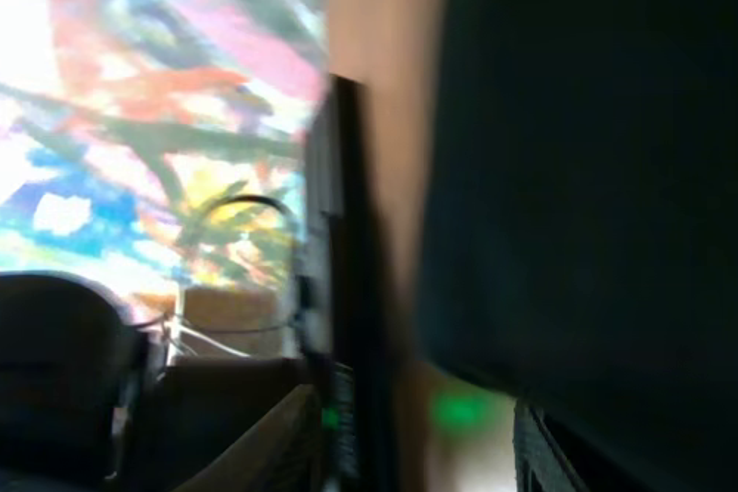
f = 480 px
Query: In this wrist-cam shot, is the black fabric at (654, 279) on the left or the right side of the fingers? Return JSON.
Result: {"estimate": "right"}
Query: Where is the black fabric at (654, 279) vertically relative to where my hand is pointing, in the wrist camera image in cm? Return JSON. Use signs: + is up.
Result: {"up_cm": 2.1}
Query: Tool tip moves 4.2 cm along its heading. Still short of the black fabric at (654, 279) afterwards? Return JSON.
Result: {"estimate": false}
